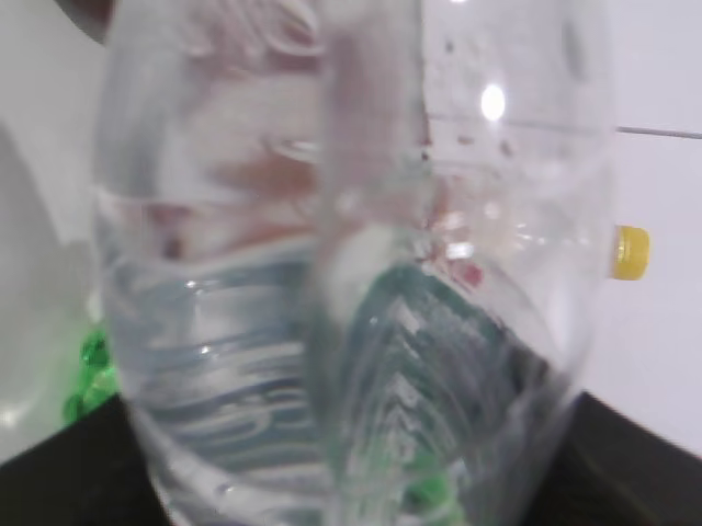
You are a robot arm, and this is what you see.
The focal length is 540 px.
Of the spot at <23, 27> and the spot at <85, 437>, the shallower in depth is the spot at <85, 437>.
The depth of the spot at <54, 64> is 17.4 cm.
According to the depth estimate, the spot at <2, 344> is 16.9 cm from the camera.
